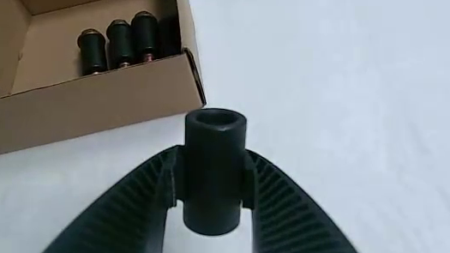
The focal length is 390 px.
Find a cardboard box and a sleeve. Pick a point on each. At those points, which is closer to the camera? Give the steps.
Cardboard box: at (81, 111), depth ≈ 23.3 cm
Sleeve: at (214, 179), depth ≈ 12.5 cm
Compare the depths: 12.5 < 23.3
Closer to the camera: sleeve
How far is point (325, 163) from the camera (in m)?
0.213
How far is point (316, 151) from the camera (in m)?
0.218
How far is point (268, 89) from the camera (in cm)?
25.0
